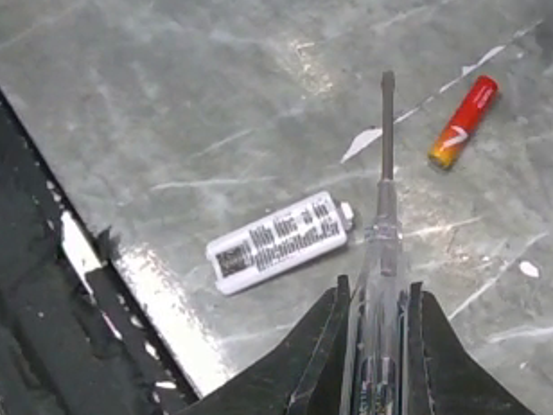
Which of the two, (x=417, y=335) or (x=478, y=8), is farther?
(x=478, y=8)

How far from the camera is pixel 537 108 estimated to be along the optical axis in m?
0.29

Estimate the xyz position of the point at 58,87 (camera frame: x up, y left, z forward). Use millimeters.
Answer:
(54, 96, 340)

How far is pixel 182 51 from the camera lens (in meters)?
0.33

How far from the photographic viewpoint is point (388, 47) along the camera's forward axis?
1.026ft

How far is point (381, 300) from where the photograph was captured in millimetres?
138

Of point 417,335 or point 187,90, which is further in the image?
point 187,90

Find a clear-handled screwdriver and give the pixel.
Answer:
(377, 333)

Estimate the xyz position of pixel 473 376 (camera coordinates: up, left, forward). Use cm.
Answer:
(-2.3, -2.7, 9.4)

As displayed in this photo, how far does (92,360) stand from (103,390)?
0.52 inches

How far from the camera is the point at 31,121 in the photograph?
1.105ft

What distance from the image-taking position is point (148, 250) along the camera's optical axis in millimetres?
306

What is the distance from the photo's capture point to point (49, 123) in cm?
33.5

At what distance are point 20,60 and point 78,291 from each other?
0.381ft

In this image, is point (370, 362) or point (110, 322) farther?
point (110, 322)

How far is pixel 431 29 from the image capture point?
31.1cm

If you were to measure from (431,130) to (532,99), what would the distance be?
0.150ft

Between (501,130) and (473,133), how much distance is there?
0.01 meters

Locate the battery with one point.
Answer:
(464, 119)
